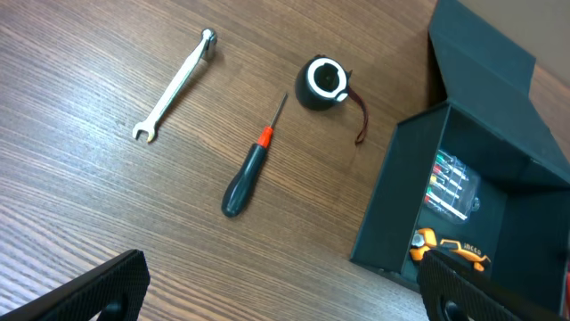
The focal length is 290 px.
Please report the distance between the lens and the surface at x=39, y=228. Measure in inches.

9.4 inches.

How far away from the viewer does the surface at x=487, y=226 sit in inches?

14.9 inches.

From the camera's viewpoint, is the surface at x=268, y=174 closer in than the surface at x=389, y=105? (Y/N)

Y.

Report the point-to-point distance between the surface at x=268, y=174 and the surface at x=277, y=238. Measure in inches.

2.6 inches.

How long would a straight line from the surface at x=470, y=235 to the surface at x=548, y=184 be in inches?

4.1 inches.

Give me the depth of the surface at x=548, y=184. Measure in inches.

13.4 inches.

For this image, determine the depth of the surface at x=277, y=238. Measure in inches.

11.7 inches.

